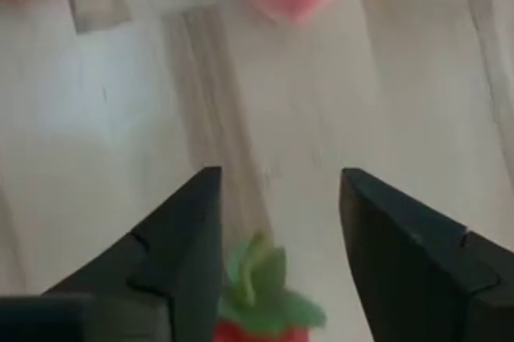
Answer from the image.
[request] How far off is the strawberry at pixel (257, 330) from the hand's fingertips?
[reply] Approx. 2.6 in
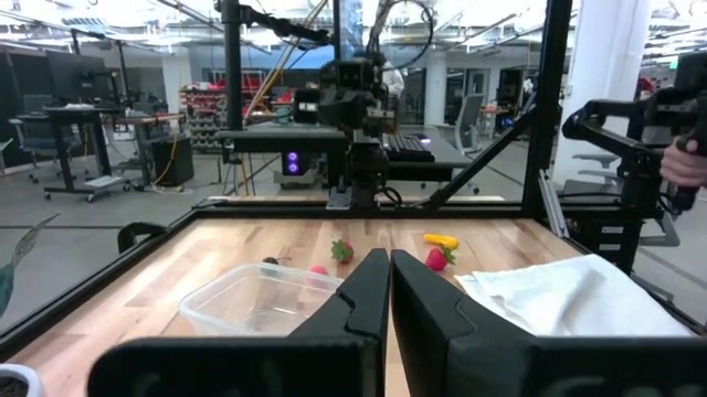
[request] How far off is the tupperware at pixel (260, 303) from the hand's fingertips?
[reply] Approx. 17.2 in
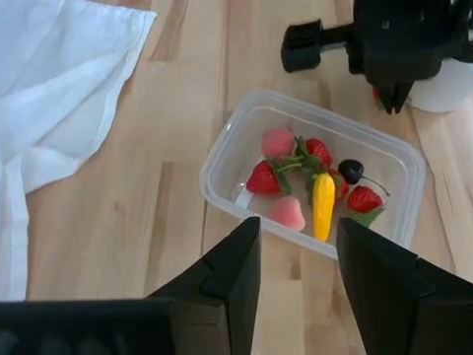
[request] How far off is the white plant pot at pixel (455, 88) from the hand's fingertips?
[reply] Approx. 12.8 in
